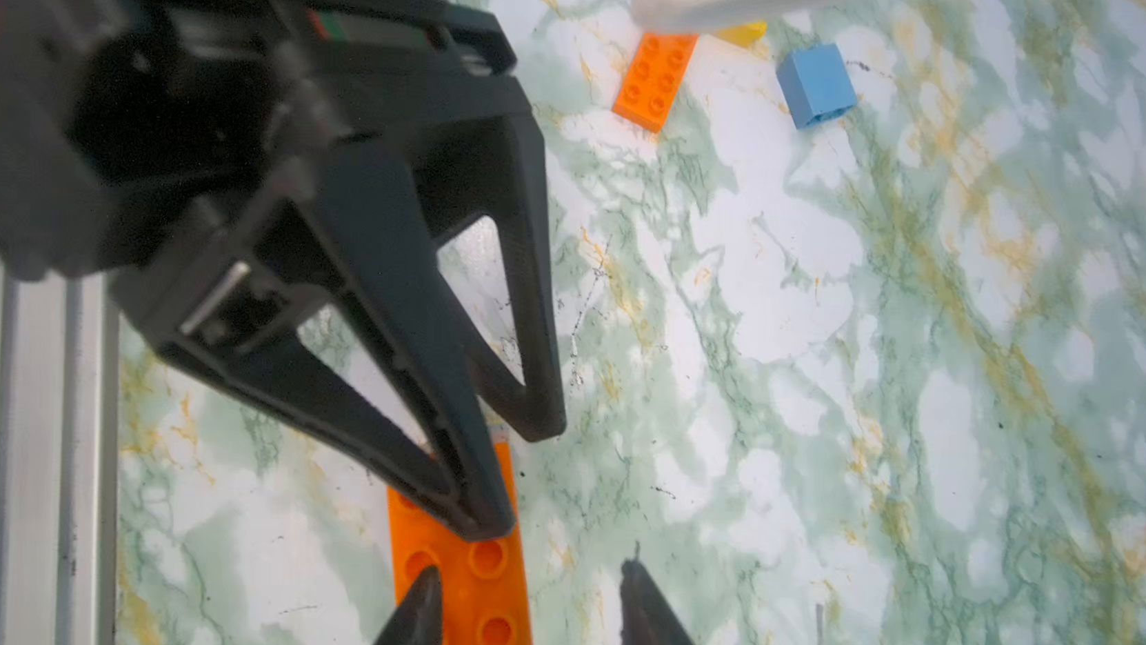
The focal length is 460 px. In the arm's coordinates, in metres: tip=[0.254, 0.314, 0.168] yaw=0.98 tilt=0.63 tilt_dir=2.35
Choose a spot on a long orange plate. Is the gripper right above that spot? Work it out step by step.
Long orange plate: pixel (497, 633)
Spot straight below the gripper: (528, 565)
Offset right in the image ~ -0.007 m
Offset up in the image ~ -0.012 m
Image right, in the arm's axes = (cos(yaw), sin(yaw)) = (cos(0.98), sin(0.98)) = (0.557, 0.830)
Image up, in the arm's axes = (-sin(yaw), cos(yaw)) = (-0.830, 0.557)
Move = offset right * image right + offset up * image up = -0.007 * (0.557, 0.830) + (-0.012) * (-0.830, 0.557) = (0.006, -0.012) m
New position = tip + move = (0.254, 0.314) + (0.006, -0.012) = (0.260, 0.302) m
Length of the move = sqrt(0.006**2 + (-0.012)**2) = 0.013 m
Lined up (within 0.02 m)? 0.013 < 0.02, so yes
